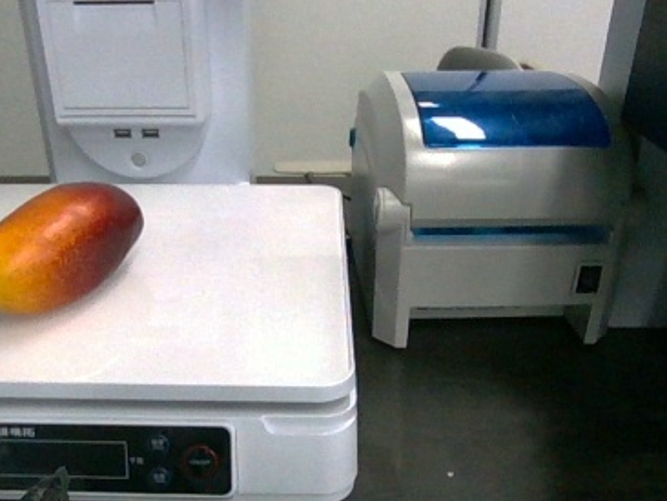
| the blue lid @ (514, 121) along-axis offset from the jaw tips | 41.5 cm. |
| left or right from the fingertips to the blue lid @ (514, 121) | Right. |
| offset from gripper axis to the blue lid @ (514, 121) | 13.0 cm to the right, then 5.3 cm down. |
